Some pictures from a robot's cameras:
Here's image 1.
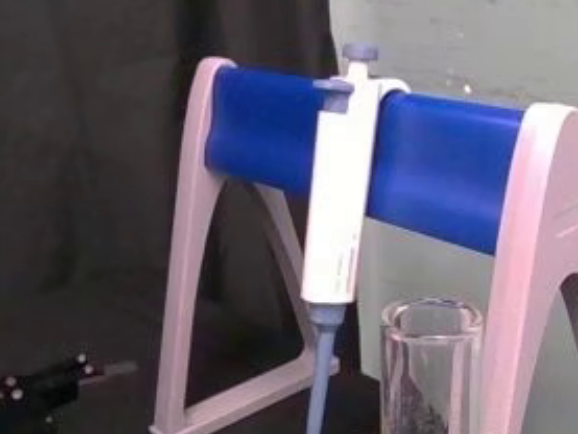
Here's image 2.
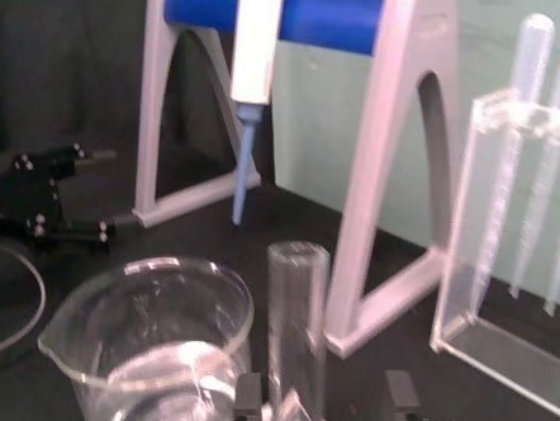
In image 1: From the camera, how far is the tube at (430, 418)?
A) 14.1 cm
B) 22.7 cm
A) 14.1 cm
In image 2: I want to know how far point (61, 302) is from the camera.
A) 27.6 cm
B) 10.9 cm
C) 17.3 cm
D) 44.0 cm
D) 44.0 cm
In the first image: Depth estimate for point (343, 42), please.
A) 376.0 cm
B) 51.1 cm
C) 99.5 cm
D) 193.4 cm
C) 99.5 cm
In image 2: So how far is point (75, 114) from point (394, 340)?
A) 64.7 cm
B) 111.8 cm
A) 64.7 cm
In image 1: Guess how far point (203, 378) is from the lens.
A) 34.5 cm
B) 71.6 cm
B) 71.6 cm
